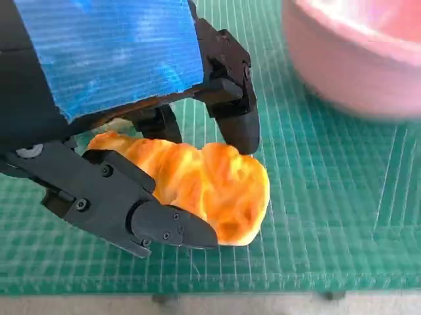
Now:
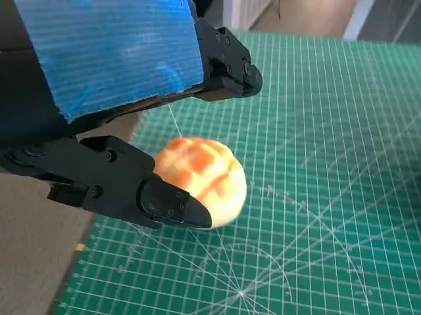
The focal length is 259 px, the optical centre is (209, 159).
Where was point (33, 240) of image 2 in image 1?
out of view
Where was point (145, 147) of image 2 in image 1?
hidden
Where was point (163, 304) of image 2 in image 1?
hidden
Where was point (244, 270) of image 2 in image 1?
hidden
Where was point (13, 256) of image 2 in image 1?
out of view
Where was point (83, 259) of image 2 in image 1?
out of view
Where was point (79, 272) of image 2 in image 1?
out of view
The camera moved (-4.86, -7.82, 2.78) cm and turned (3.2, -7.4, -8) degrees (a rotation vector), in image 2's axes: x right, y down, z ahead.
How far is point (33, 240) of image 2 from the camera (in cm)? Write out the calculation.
In image 1: out of view, so can't triangulate
Depth by eye ~ 20.3 cm
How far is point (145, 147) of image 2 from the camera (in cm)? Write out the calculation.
In image 1: hidden, so can't triangulate
Depth by eye ~ 25.7 cm
